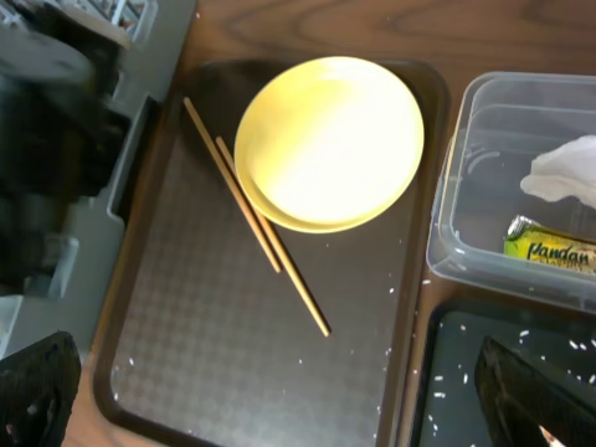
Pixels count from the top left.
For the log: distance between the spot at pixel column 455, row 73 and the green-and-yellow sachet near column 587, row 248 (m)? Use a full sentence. A straight line from the spot at pixel column 455, row 73 to the green-and-yellow sachet near column 587, row 248 would be 0.197 meters long.
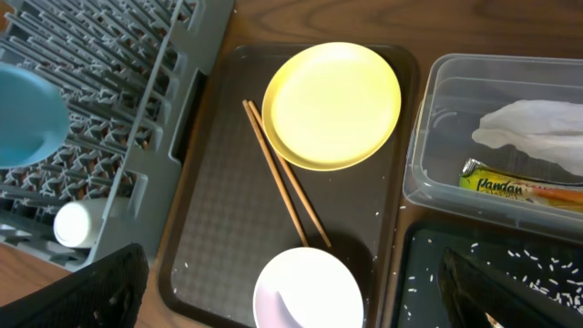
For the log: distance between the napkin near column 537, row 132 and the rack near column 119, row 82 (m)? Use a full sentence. A straight line from the napkin near column 537, row 132 to the rack near column 119, row 82 would be 0.607 meters long.
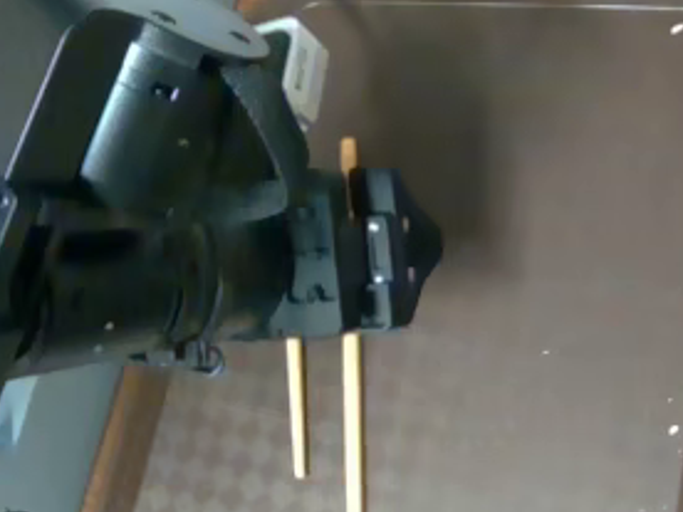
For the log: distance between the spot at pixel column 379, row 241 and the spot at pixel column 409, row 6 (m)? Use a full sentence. A straight line from the spot at pixel column 379, row 241 to the spot at pixel column 409, row 6 would be 0.202 meters long.
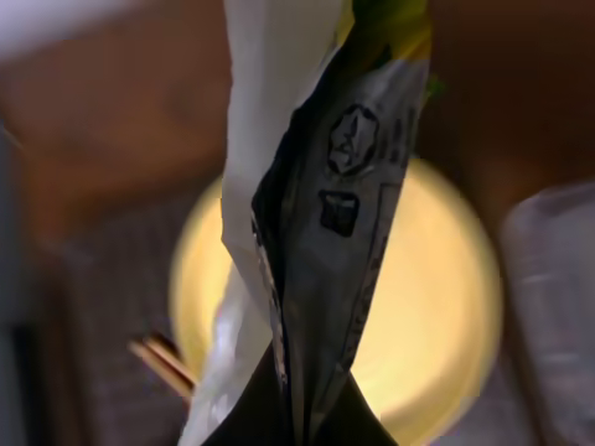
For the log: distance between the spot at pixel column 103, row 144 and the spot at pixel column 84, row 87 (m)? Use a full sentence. A straight line from the spot at pixel column 103, row 144 to the spot at pixel column 84, row 87 would be 0.050 meters long.
